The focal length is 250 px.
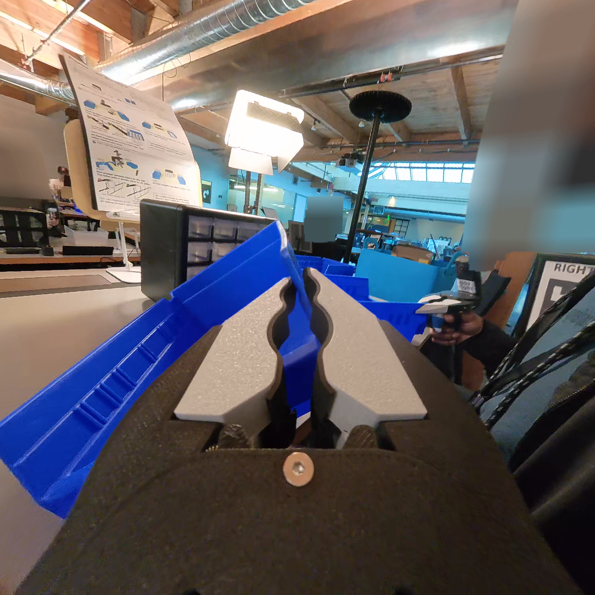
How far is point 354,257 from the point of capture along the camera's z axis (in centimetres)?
497.1

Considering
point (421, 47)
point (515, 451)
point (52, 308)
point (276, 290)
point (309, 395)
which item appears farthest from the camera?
point (421, 47)

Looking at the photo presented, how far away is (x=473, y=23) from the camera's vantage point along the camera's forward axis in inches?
65.97

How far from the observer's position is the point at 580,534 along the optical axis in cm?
14.7

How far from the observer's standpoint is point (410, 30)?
6.137 feet

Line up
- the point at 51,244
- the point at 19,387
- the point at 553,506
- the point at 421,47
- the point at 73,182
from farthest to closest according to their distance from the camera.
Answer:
the point at 421,47 > the point at 51,244 > the point at 73,182 > the point at 19,387 > the point at 553,506

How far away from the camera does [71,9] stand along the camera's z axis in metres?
3.151

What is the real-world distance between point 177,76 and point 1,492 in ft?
17.158

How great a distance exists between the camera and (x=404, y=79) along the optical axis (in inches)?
153.80

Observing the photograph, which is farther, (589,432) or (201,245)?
(201,245)

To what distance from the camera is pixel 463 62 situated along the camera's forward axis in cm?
273.9

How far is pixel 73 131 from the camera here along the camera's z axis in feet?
2.012

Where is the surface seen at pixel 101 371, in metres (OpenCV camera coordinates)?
(-0.160, 0.061, 0.207)

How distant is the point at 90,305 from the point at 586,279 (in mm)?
761

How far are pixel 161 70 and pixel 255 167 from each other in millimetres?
4007

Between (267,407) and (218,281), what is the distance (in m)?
0.302

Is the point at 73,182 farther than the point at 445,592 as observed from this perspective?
Yes

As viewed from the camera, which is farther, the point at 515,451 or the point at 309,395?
the point at 515,451

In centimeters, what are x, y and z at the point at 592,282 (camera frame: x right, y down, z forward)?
(31.9, -1.6, 27.3)

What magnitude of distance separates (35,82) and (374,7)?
624.1cm

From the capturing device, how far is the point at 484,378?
163.5 centimetres

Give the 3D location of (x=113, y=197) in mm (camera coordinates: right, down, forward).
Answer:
(-490, -266, 677)

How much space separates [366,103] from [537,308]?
63.69 inches
